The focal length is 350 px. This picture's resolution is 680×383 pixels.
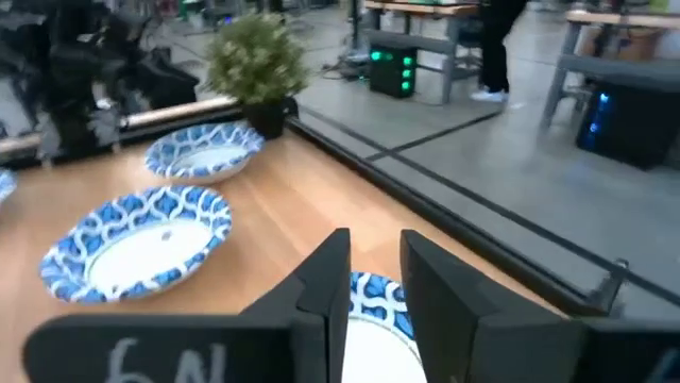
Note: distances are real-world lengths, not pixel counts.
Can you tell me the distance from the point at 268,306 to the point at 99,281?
1.242ft

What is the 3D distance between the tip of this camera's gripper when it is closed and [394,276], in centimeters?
26.7

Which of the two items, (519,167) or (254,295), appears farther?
(519,167)

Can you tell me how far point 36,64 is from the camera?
532mm

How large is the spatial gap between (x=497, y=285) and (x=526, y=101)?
4057mm

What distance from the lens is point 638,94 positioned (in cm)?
224.6

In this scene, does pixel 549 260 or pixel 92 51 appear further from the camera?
pixel 549 260

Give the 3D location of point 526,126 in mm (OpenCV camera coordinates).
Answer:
(1668, -578, 2986)

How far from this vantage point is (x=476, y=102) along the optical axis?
3541 millimetres

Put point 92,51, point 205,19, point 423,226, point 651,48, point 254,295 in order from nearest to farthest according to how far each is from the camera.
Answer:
point 254,295, point 423,226, point 92,51, point 651,48, point 205,19

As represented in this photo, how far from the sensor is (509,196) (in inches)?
81.30

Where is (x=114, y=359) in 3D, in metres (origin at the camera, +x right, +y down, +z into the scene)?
(-0.022, 0.017, 0.034)

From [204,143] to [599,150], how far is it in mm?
2882

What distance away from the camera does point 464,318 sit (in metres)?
0.06

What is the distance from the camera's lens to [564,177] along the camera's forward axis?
2241 mm

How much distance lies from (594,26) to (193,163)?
11.438 feet

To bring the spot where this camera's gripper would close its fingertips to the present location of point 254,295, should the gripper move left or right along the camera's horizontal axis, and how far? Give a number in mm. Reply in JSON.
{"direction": "left", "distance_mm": 94}

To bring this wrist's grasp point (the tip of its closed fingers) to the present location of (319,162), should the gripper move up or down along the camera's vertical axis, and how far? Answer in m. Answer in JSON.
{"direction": "up", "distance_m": 0.070}

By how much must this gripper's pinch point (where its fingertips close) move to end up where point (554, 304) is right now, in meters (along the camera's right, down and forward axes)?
(0.197, 0.089, 0.214)

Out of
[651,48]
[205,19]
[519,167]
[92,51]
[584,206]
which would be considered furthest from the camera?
[205,19]

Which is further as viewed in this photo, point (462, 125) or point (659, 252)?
point (462, 125)

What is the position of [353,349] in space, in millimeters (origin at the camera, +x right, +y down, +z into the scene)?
(14, 132, 286)

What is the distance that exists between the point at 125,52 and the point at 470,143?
260.5 cm

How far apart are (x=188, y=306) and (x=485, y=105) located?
3691mm

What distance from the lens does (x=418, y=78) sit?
13.048 ft

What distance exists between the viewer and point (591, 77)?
280.6cm

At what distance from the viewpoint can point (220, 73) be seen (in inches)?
22.64
